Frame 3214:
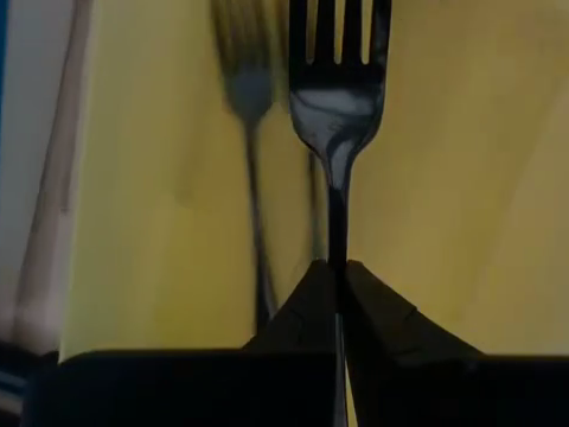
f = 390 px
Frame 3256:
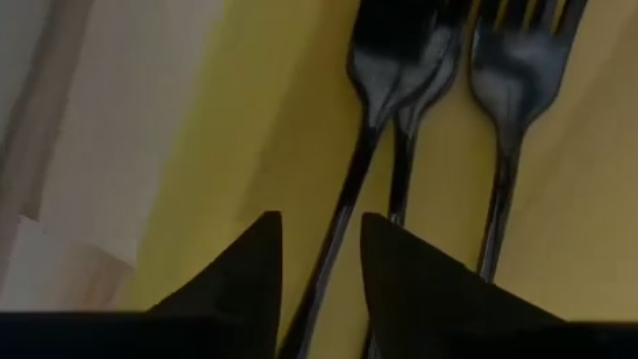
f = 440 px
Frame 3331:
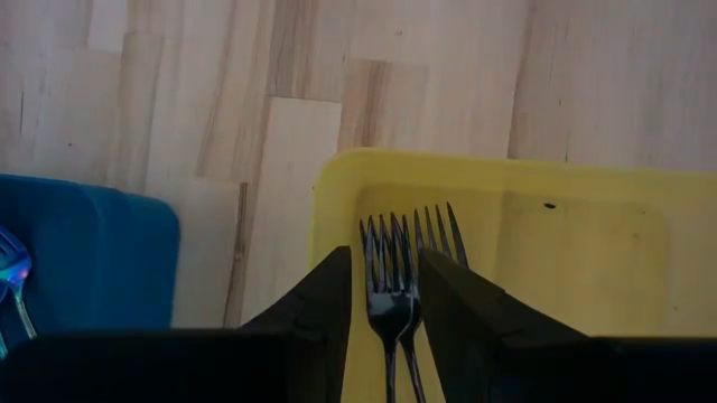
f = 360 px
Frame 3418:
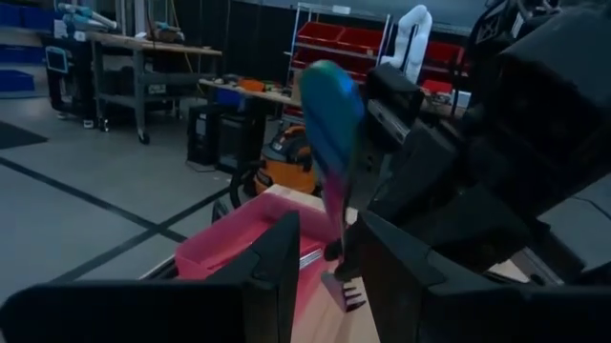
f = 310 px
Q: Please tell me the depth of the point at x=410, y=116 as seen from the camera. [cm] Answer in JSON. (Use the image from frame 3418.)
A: {"value_cm": 19.6}
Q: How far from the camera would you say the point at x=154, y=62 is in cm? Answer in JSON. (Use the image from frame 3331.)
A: {"value_cm": 21.5}
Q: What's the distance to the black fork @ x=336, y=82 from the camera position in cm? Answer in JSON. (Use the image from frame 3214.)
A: {"value_cm": 10.2}
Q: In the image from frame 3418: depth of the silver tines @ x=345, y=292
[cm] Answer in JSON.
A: {"value_cm": 16.5}
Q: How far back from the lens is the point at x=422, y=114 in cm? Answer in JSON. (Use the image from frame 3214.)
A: {"value_cm": 18.2}
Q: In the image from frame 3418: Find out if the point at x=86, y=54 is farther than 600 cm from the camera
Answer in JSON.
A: {"value": false}
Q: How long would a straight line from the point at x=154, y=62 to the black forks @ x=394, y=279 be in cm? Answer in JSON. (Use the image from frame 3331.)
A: {"value_cm": 19.0}
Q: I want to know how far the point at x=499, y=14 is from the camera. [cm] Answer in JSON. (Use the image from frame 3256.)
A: {"value_cm": 11.6}
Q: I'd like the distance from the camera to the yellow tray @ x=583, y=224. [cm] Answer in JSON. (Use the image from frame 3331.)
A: {"value_cm": 19.2}
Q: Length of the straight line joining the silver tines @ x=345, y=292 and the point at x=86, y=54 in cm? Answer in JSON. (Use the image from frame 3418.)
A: {"value_cm": 408.8}
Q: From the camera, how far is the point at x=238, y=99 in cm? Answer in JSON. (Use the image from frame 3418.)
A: {"value_cm": 319.1}
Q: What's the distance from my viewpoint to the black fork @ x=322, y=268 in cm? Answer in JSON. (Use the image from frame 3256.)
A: {"value_cm": 14.1}
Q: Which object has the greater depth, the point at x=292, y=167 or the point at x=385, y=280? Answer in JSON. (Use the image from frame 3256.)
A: {"value": "point at x=292, y=167"}
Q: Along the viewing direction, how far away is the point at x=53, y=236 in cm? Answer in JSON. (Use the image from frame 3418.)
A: {"value_cm": 173.2}
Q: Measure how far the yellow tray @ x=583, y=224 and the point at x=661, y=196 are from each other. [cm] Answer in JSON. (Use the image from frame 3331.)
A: {"value_cm": 4.2}
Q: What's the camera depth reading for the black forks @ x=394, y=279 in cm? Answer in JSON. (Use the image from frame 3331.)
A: {"value_cm": 19.2}
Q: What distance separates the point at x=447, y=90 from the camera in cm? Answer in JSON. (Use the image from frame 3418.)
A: {"value_cm": 287.4}
